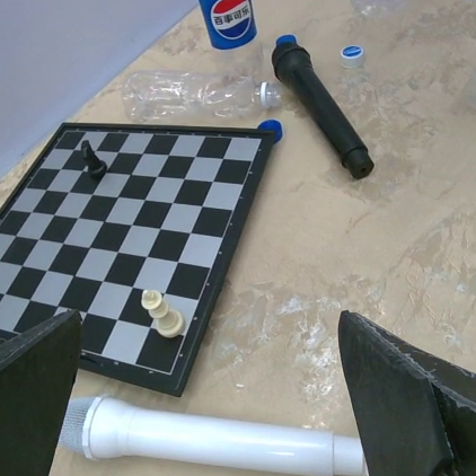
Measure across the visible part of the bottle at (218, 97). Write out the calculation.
Physical size: about 20.5 cm
Edges: (123, 97), (280, 97)
Size in pixels = 280 - 123 = 157 px
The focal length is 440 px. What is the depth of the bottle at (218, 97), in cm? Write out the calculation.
Distance = focal length * physical size / size in pixels = 440 * 20.5 / 157 = 57.5 cm
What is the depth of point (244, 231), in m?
0.461
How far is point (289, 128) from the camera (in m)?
0.537
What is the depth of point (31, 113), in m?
0.642
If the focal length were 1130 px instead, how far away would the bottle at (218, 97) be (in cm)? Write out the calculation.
Distance = focal length * physical size / size in pixels = 1130 * 20.5 / 157 = 147.5 cm
